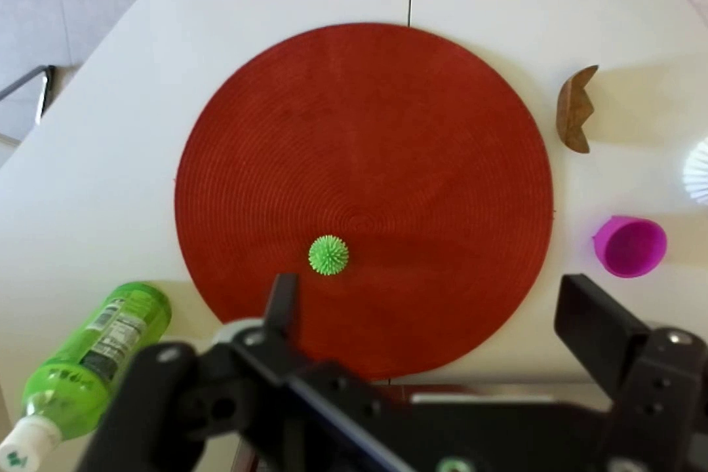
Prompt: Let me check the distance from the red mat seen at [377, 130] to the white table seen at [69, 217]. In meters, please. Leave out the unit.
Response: 0.324

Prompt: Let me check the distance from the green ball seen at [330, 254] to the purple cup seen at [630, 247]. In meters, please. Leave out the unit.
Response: 0.291

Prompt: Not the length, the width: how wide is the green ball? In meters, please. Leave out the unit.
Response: 0.039

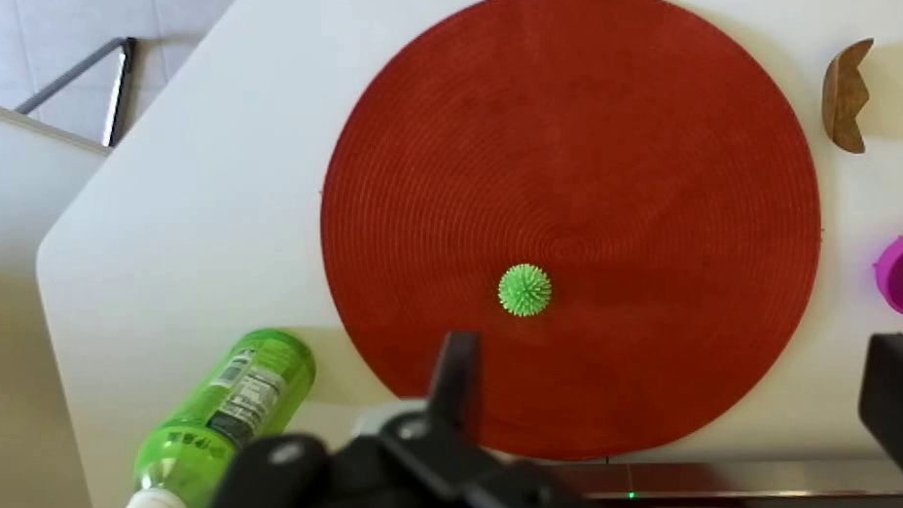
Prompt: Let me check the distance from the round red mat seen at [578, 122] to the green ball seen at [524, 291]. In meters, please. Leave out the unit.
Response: 0.127

